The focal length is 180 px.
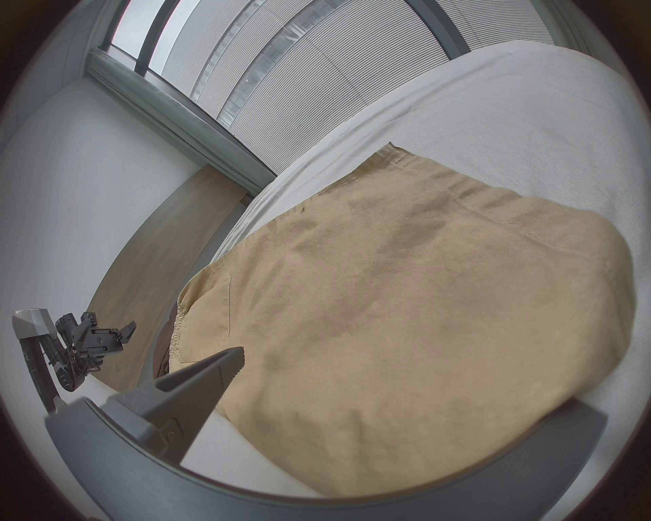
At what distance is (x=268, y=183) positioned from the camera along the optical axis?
3.861ft

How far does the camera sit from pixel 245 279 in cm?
20.6

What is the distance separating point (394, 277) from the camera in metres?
0.09

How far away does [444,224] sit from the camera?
0.08m

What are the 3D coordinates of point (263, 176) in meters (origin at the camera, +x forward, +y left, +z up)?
(1.141, 0.437, 0.604)

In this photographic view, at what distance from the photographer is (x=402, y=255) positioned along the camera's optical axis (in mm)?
93

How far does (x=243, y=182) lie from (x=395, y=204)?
1352mm

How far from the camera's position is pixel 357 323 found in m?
0.09

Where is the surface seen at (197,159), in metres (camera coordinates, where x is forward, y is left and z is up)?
(1.025, 0.953, 0.766)

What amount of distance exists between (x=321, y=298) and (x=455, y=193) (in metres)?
0.11

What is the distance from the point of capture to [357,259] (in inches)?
4.39

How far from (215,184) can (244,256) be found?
1.21 metres

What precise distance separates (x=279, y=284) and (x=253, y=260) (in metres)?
0.09

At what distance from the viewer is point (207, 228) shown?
3.181 ft

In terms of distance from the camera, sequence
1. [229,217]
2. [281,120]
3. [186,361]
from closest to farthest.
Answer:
[186,361] < [281,120] < [229,217]

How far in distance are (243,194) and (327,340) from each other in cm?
139.5

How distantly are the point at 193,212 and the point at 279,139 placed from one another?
2.382ft

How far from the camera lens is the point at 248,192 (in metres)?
1.25

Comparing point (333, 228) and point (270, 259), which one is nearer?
point (333, 228)

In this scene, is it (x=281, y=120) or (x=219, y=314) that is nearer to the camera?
(x=219, y=314)

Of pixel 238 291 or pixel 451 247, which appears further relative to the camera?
pixel 238 291

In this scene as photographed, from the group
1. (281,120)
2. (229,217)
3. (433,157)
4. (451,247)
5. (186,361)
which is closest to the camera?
(451,247)

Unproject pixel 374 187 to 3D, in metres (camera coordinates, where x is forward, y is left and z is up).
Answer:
(0.151, -0.046, 0.068)
